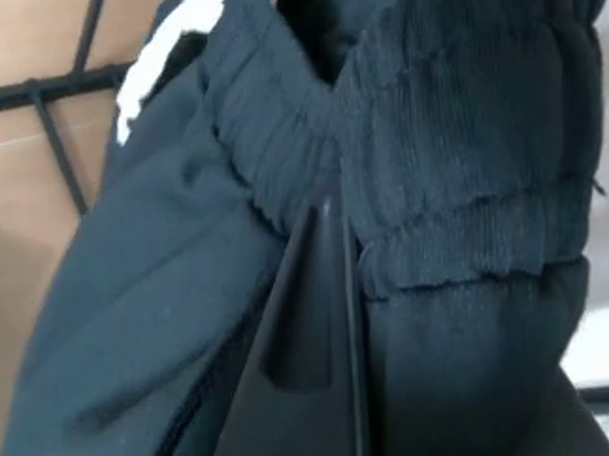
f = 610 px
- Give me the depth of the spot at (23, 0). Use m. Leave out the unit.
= 1.315
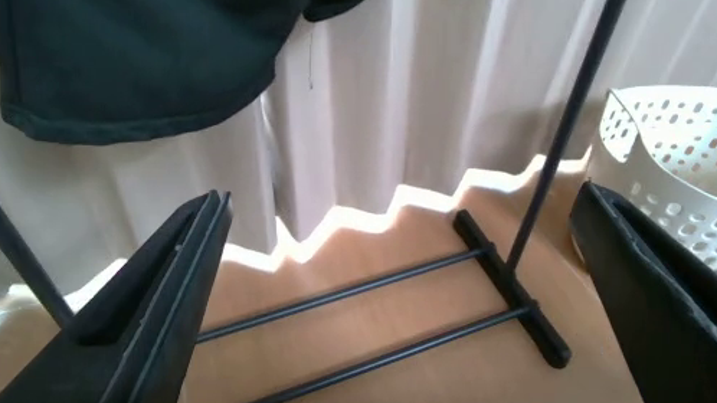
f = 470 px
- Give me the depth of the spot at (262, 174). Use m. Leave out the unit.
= 0.884
